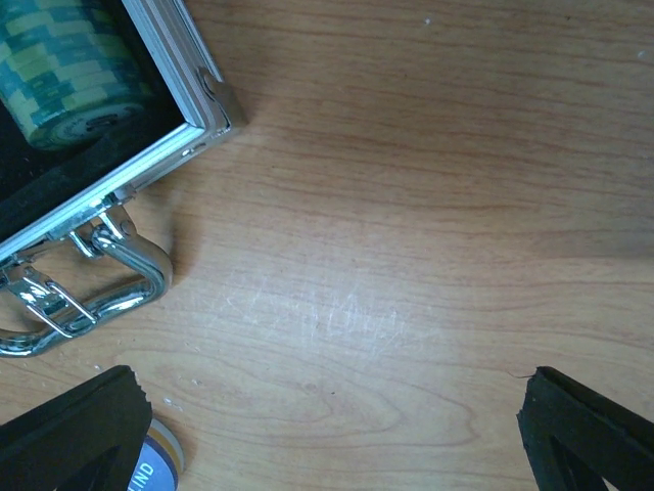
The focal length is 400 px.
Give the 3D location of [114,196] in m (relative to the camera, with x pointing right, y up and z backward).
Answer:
(-0.066, 0.015, -0.124)

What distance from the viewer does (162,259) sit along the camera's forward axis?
0.146m

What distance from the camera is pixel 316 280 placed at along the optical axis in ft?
0.489

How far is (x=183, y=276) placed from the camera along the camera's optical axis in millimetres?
160

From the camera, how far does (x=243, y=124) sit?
13.4 cm

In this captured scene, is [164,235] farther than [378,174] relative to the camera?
Yes

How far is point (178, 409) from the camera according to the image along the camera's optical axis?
183 mm

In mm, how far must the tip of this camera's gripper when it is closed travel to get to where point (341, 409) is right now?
77

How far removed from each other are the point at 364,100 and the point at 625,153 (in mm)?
79

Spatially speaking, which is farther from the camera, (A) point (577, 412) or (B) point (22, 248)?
(B) point (22, 248)

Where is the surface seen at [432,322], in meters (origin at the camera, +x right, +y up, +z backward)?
(0.038, -0.028, -0.144)

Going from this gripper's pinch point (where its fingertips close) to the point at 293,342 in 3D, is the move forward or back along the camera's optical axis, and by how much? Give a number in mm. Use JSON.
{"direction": "forward", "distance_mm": 64}

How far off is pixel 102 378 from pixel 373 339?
95mm

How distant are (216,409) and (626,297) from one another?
0.541 feet

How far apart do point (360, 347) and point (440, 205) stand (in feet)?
0.203

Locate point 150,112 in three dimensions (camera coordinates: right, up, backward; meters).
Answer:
(-0.048, 0.036, -0.109)

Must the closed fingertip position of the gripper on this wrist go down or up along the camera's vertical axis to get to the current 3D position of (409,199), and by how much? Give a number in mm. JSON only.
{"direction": "up", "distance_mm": 49}

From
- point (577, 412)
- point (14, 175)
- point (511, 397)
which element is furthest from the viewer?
point (511, 397)

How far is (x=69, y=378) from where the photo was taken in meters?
0.191

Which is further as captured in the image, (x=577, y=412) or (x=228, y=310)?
(x=228, y=310)

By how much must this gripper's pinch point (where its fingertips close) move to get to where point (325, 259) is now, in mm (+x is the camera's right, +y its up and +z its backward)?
(-2, 29, -50)

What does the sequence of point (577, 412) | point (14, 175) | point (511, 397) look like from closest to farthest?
point (577, 412)
point (14, 175)
point (511, 397)

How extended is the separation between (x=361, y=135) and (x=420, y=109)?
2.0 centimetres

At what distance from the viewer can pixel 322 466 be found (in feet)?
0.575

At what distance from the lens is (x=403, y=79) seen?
0.402 feet

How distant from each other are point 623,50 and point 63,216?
6.69 inches

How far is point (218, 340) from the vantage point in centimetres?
16.6
